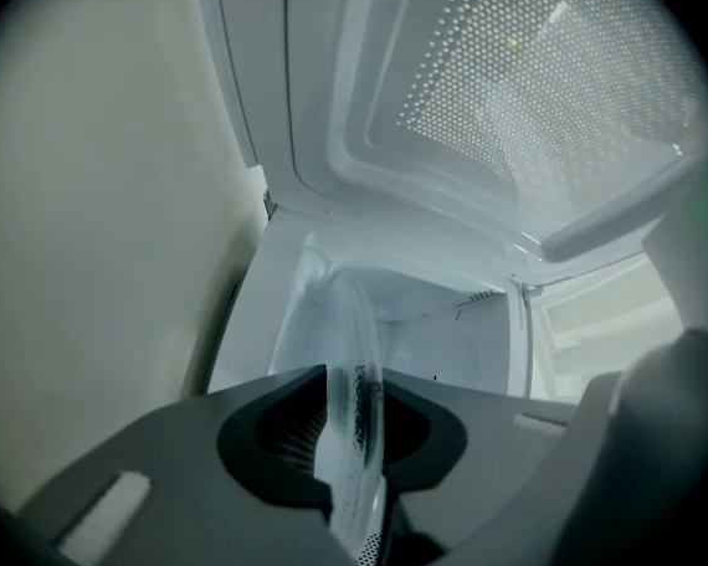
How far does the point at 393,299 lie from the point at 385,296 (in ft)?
0.044

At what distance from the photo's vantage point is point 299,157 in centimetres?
7.1

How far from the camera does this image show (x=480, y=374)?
0.482ft

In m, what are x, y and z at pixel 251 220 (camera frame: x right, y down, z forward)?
(-0.072, -0.044, 0.117)

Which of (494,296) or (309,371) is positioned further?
(494,296)

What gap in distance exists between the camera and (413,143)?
6.5cm

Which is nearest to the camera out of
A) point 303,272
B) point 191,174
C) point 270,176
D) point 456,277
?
point 191,174

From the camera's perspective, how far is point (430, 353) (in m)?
0.240

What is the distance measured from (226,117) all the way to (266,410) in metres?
0.125

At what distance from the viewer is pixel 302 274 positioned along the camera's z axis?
0.120 meters

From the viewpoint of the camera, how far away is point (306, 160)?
73 mm

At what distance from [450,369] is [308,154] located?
232 millimetres

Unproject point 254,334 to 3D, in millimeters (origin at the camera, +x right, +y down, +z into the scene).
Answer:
(-54, 29, 92)

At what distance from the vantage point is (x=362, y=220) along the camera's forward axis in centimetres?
10.8

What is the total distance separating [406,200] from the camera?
8.7 centimetres

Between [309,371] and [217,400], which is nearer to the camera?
[217,400]

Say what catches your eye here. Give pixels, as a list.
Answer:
- turntable plate (352, 329)
